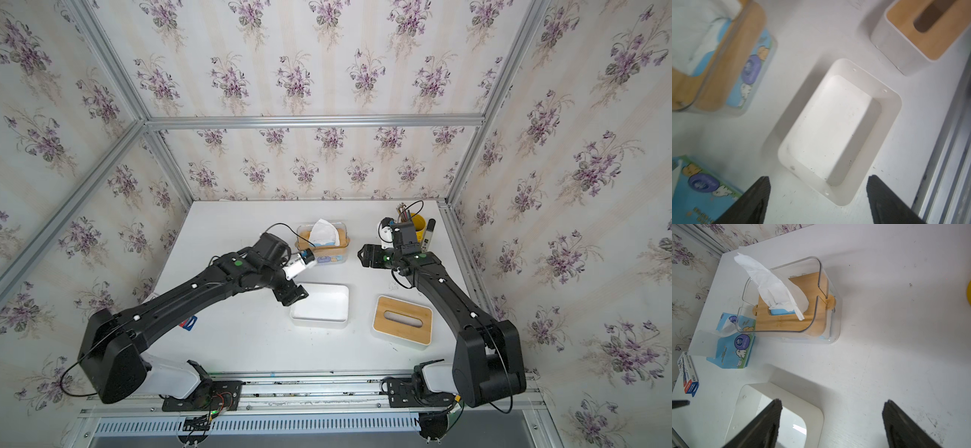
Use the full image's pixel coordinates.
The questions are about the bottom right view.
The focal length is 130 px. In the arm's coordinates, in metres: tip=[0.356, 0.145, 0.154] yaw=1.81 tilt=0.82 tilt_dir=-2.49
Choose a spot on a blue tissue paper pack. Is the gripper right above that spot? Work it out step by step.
Blue tissue paper pack: at (735, 344)
Where the gripper would land: (863, 387)
Gap right in the picture ≈ -0.316 m
Gap up in the picture ≈ 0.088 m
Picture right, in the arm's axes = (cos(yaw), sin(yaw)) = (cos(1.81), sin(1.81)) = (-0.237, 0.972)
Picture up, in the arm's axes = (-sin(yaw), cos(yaw)) = (-0.972, -0.237)
Move = gap right * picture right + gap up * picture up = -0.316 * (-0.237, 0.972) + 0.088 * (-0.972, -0.237) = (-0.011, -0.328) m
New position = tip + move = (0.356, 0.145) + (-0.011, -0.328) = (0.345, -0.183) m
Length of the move = sqrt((-0.011)^2 + (-0.328)^2) = 0.328 m
Lined up (within 0.02 m)? 0.328 >= 0.02, so no
